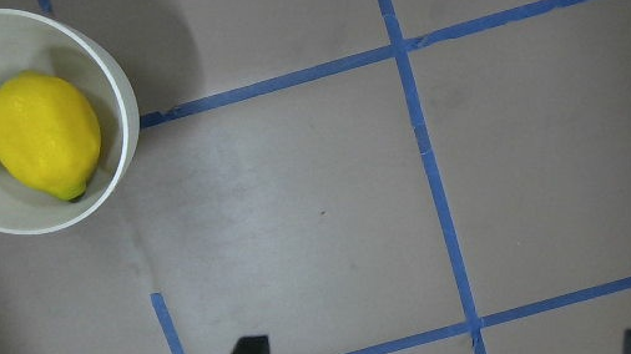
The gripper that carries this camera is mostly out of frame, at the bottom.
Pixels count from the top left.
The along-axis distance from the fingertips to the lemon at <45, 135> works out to 9.2 inches.
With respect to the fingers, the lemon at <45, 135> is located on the left.
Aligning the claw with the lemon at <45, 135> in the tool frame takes 9.9 inches to the left and 1.3 inches up.
